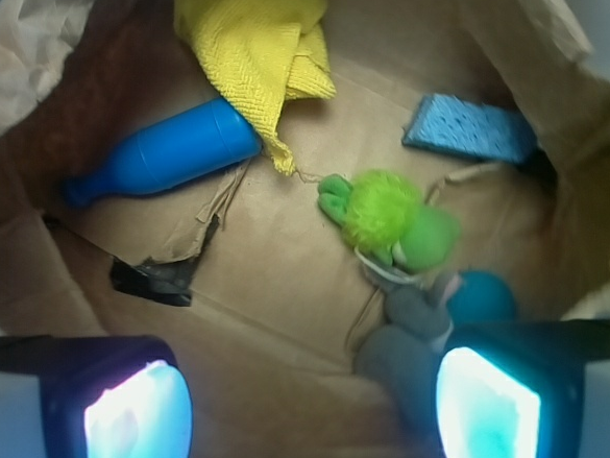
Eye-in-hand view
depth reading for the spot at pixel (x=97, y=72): 185 mm.
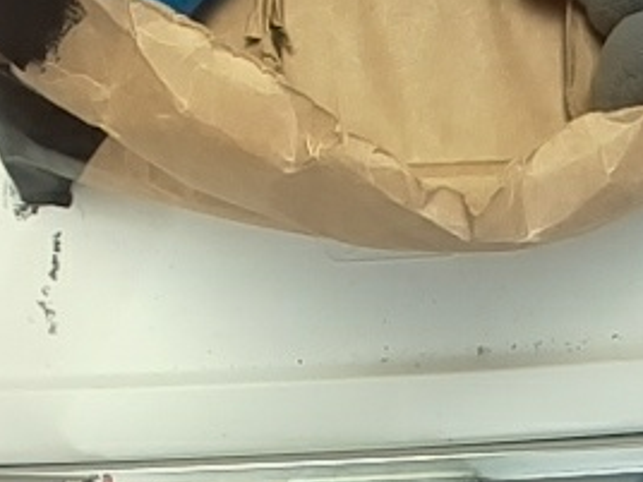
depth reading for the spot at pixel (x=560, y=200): 161 mm.
